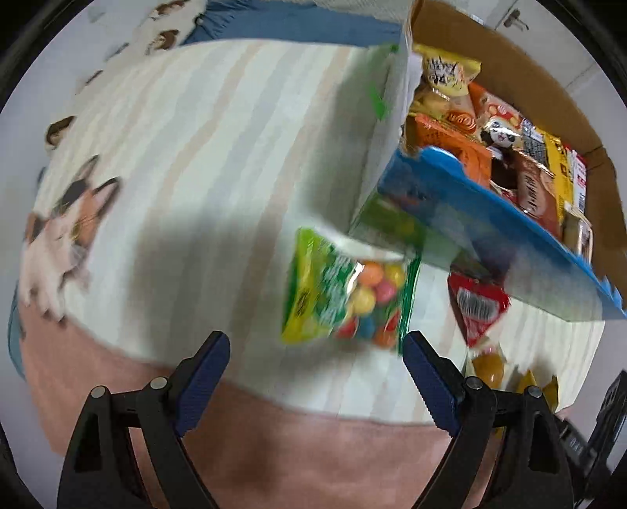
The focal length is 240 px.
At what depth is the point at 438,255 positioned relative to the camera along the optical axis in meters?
0.136

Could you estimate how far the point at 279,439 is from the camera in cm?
14.9

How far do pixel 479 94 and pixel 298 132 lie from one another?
0.641 ft

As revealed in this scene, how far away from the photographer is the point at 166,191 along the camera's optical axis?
148mm

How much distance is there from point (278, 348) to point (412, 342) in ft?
0.296

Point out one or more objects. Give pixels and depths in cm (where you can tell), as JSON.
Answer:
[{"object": "cardboard box", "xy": [509, 51]}, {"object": "brown packet", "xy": [535, 192]}, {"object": "orange packet", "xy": [450, 137], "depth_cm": 15.0}, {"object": "yellow bag", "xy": [447, 70]}]

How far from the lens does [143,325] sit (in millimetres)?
141

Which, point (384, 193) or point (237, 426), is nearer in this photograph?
point (384, 193)

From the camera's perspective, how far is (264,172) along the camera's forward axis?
163 mm

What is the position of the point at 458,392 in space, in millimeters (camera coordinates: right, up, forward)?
(50, -44, 63)

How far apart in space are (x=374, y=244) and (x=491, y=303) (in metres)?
0.106

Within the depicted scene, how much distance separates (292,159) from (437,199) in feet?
0.405

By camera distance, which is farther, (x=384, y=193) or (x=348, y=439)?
(x=348, y=439)

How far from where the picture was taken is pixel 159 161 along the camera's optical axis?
0.497 ft

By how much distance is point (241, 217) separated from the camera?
156 mm

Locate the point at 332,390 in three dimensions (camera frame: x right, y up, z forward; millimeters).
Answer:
(13, -89, 154)

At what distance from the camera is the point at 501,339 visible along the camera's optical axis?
0.554 feet
